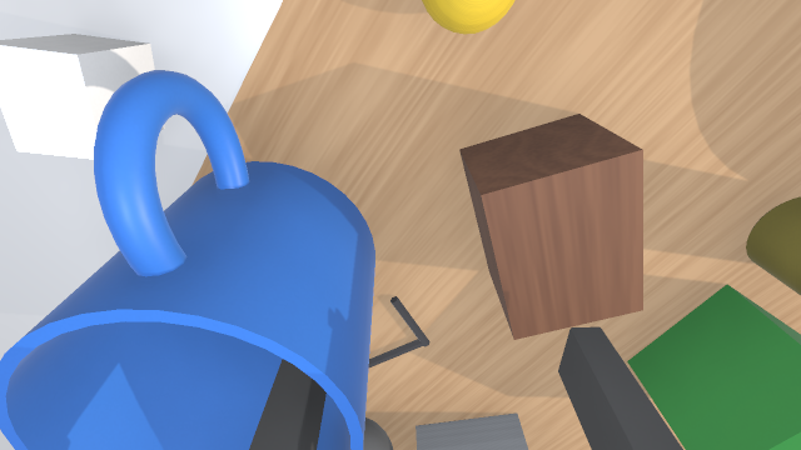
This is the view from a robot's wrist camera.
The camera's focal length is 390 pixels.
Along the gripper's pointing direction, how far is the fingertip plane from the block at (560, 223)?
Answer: Roughly 13 millimeters
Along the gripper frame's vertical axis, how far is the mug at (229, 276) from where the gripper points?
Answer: Up by 42 millimeters
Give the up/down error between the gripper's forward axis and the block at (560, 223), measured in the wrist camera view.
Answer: Up by 39 millimeters
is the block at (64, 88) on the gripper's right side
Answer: No
